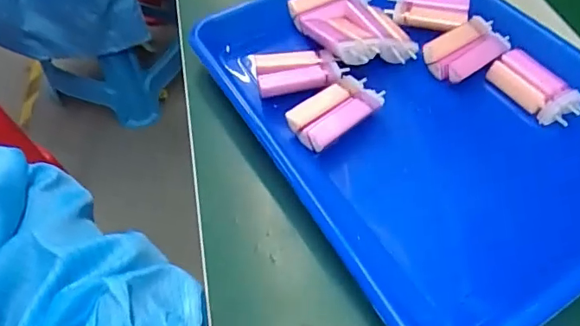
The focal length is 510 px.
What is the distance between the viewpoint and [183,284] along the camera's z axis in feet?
0.95

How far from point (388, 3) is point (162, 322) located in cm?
32.6

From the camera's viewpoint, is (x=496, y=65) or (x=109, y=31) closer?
(x=496, y=65)

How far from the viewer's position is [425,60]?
40.0 centimetres

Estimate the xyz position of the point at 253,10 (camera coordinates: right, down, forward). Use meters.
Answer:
(-0.033, -0.141, 0.465)

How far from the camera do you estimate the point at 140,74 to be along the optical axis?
4.690 ft

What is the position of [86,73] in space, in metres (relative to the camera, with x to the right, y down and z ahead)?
(-0.579, -0.260, 1.472)

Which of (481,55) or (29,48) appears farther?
(29,48)

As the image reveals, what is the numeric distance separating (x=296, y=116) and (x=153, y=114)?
1276mm

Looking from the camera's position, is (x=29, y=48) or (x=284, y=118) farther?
(x=29, y=48)

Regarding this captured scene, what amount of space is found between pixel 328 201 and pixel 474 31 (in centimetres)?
19.6

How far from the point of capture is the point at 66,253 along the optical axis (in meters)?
0.28

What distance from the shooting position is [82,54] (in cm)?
132.3

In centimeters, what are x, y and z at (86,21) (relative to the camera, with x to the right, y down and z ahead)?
(-49.4, -34.6, 124.2)

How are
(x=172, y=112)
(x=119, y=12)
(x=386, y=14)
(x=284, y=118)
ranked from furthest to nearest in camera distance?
(x=172, y=112) → (x=119, y=12) → (x=386, y=14) → (x=284, y=118)

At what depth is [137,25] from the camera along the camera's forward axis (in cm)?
130.0

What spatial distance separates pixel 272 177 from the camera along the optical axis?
1.226ft

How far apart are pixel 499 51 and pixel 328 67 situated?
14.1cm

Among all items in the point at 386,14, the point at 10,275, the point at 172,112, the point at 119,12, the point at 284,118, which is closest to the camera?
the point at 10,275

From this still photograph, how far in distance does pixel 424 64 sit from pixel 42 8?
1.12m

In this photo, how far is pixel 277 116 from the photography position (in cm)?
37.7

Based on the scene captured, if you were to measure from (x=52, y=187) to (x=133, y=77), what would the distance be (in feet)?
3.81

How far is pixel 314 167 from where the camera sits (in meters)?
0.35
